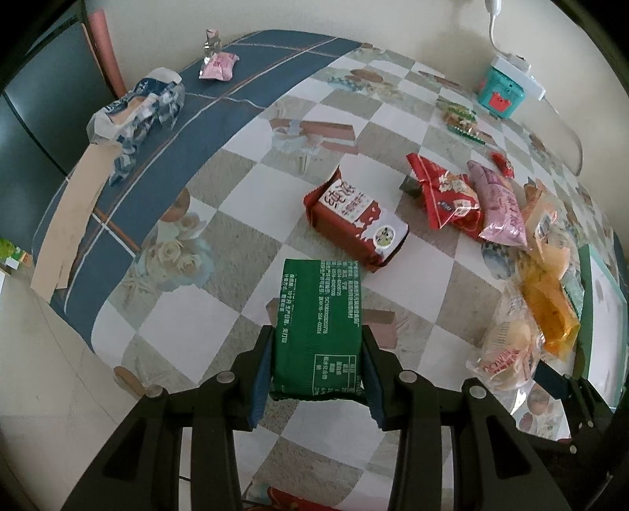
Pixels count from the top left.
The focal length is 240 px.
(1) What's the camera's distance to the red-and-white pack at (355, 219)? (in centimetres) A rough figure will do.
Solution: 16cm
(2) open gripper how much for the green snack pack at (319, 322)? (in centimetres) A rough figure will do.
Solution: 4cm
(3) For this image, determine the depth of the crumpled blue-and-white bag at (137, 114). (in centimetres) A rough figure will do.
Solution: 17cm
